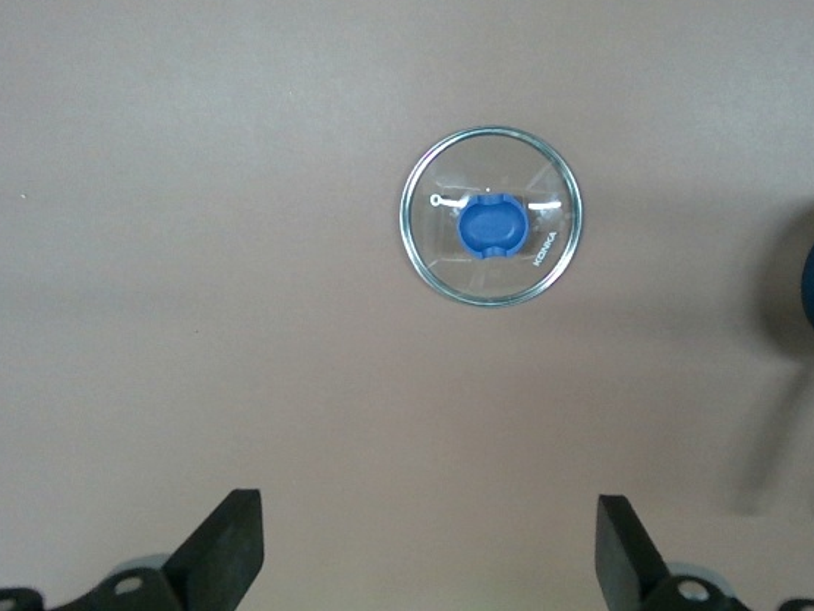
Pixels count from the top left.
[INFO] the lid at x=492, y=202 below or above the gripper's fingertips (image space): above
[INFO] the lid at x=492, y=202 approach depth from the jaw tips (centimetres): 34
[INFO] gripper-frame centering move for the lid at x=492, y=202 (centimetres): 3 to the right; 13 up
